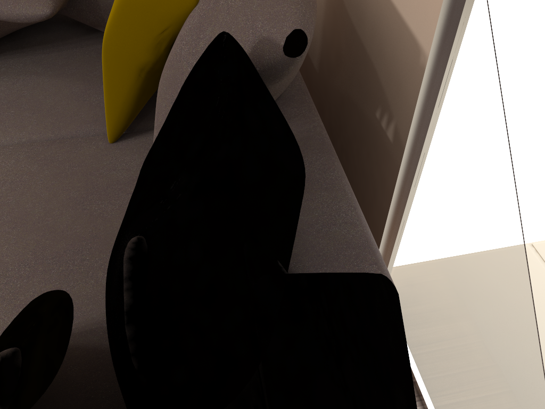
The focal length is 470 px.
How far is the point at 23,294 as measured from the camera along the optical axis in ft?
3.44

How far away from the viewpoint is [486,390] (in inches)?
42.5

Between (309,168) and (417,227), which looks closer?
(309,168)

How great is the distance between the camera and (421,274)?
133cm

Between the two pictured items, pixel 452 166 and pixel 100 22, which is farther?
pixel 100 22

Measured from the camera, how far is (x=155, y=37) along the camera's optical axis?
4.12ft

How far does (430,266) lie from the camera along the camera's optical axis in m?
1.27

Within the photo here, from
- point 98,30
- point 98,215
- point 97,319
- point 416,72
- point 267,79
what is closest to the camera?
point 267,79

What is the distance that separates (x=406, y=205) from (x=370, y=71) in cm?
40

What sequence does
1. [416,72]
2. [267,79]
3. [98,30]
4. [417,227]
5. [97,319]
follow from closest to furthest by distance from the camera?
[267,79] < [97,319] < [416,72] < [417,227] < [98,30]

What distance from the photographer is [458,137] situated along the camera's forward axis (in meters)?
1.03

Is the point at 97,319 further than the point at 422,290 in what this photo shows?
No

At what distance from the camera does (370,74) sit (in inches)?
54.3

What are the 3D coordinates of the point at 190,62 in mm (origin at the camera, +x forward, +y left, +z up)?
(1093, 190, 330)

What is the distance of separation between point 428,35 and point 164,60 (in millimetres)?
722

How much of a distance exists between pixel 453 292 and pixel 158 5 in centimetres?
104

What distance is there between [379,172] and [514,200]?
0.58 m

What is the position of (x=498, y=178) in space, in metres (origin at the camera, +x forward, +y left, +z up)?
(0.91, -0.44, 0.05)

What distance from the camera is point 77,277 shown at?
1.09 metres

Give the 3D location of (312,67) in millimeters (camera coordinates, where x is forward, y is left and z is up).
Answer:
(2015, -172, 583)

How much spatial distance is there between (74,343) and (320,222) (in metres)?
0.57

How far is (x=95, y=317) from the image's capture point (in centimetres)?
103

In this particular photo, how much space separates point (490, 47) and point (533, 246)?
1.24 m
